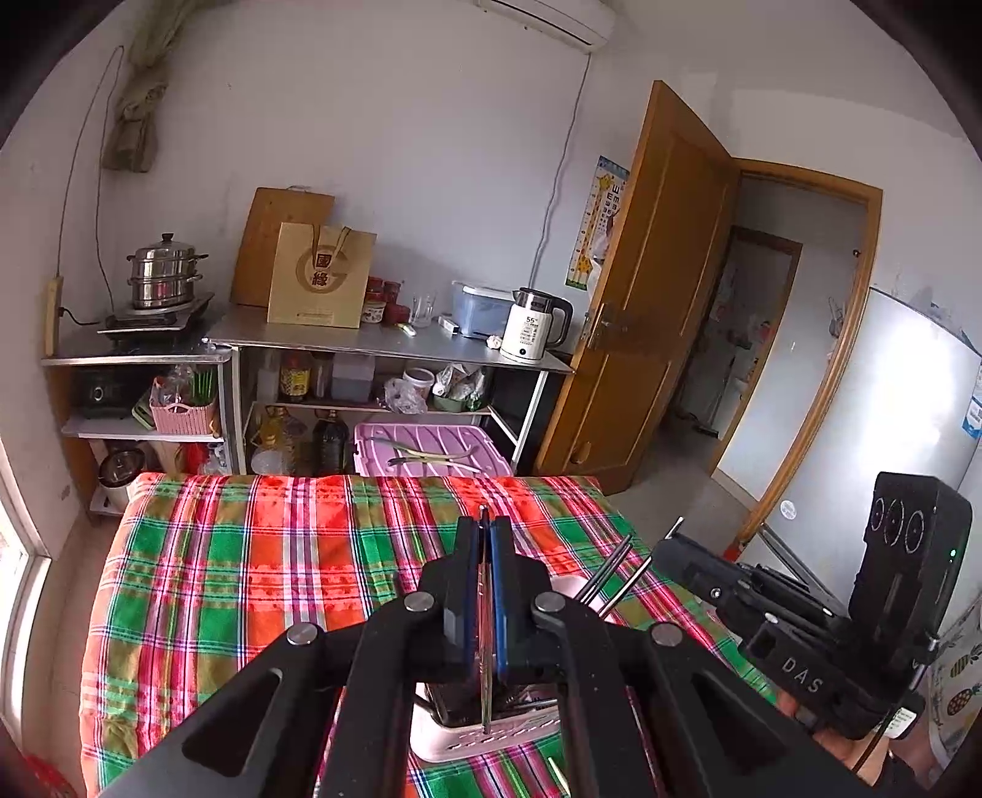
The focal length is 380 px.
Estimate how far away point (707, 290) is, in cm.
155.7
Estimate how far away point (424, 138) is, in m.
1.104
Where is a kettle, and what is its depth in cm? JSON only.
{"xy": [534, 326], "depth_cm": 118.9}
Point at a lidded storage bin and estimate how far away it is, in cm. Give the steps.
Location: (430, 449)
Edges: (355, 448), (498, 452)
Span in pixels = √((498 − 355)² + (452 − 448)²) = 143 px
True span ≈ 54.3 cm
Depth = focal length × true span ÷ span in pixels = 380 × 54.3 ÷ 143 = 144.3 cm
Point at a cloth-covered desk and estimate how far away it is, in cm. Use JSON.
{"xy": [246, 584], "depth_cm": 32.2}
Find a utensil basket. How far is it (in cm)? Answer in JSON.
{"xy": [450, 744], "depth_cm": 20.9}
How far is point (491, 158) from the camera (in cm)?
123.4
